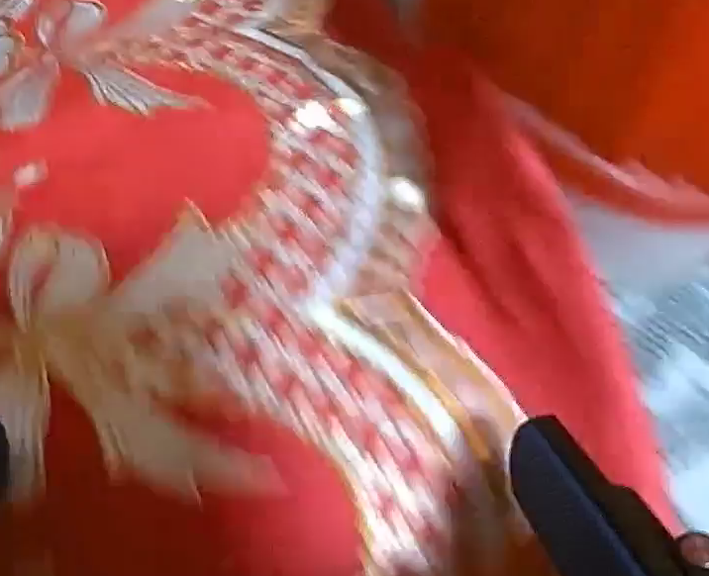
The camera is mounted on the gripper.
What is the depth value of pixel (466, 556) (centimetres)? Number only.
11.3
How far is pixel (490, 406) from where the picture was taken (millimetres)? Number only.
130
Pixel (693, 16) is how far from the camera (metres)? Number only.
0.095
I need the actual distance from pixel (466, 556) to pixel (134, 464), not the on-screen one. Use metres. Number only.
0.069
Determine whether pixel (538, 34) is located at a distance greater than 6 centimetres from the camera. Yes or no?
Yes.
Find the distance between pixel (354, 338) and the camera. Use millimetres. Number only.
133
